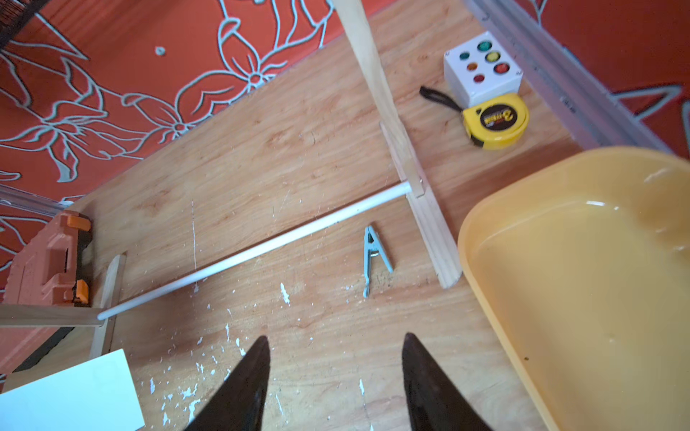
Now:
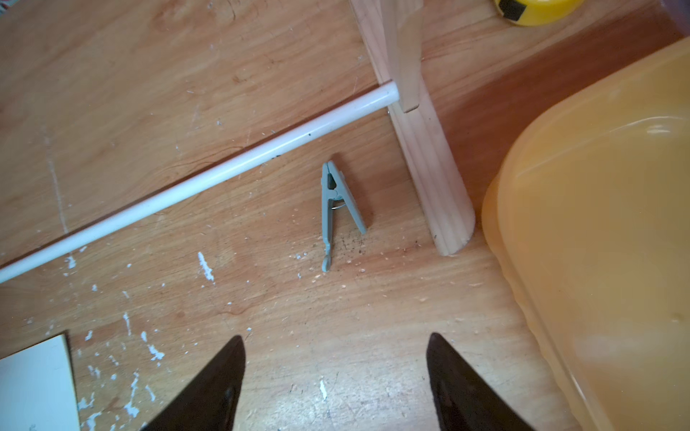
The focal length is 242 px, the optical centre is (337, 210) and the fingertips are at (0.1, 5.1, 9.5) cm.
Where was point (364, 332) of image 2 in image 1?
[391, 343]
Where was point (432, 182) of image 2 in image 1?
[434, 240]
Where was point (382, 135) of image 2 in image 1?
[403, 210]
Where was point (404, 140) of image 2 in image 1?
[416, 214]
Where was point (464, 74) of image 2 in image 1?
[454, 175]
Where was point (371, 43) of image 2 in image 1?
[395, 157]
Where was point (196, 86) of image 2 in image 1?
[288, 179]
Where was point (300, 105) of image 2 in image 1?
[352, 192]
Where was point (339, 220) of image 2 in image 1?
[375, 264]
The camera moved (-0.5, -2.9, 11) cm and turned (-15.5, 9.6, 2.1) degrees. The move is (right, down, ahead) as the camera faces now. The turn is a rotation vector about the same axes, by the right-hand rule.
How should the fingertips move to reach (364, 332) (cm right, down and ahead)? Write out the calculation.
In image 1: (391, 343)
Lens distortion: small
Without the rotation = (391, 343) rotated by (15.5, -9.6, -2.1) degrees = (349, 264)
Disparity in y = 264 − 332 = -68 px
Pixels from centre = 264 − 210 = 54 px
Depth = (focal length × move down − pixels from centre × move ahead) ÷ disparity = (242 × (-2.9) − 54 × 11) ÷ (-68) = (-701.8 − 594) ÷ (-68) = -1295.8 ÷ (-68) = 19.1 cm
Right of the camera ≈ 2.1 cm
Down from the camera ≈ 9.1 cm
From the fingertips = (right, down, depth) − fingertips = (2.1, 9.1, 19.1) − (0.1, 5.1, 9.5) = (2.0, 4.0, 9.6) cm
Would the fingertips close on that exact spot? no
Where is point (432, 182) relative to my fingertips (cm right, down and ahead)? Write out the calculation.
In image 1: (434, 240)
Lens distortion: small
Without the rotation = (434, 240) rotated by (15.5, -9.6, -2.1) degrees = (389, 171)
Disparity in x = 389 − 432 = -43 px
Pixels from centre = 389 − 337 = 52 px
Depth = (focal length × move right − pixels from centre × move ahead) ÷ disparity = (242 × (-0.5) − 52 × 11) ÷ (-43) = (-121 − 572) ÷ (-43) = -693 ÷ (-43) = 16.1 cm
Right of the camera ≈ 6.3 cm
Down from the camera ≈ -1.7 cm
From the fingertips = (right, down, depth) − fingertips = (6.3, -1.7, 16.1) − (0.1, 5.1, 9.5) = (6.2, -6.8, 6.6) cm
Would the fingertips close on that exact spot? no
